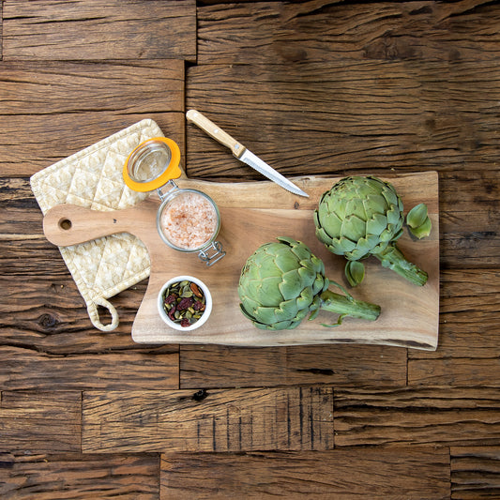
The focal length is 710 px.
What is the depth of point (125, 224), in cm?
100.5
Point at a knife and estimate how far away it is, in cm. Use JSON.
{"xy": [241, 151], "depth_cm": 102.3}
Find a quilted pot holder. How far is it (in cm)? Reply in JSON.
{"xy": [99, 194], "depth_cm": 103.7}
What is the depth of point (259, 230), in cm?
100.0
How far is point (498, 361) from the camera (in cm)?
104.0
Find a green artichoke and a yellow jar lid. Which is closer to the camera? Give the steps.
Green artichoke: at (293, 289), depth ≈ 87.7 cm
Yellow jar lid: at (152, 164), depth ≈ 101.6 cm
Compare the depths: 87.7 < 101.6
Closer: green artichoke
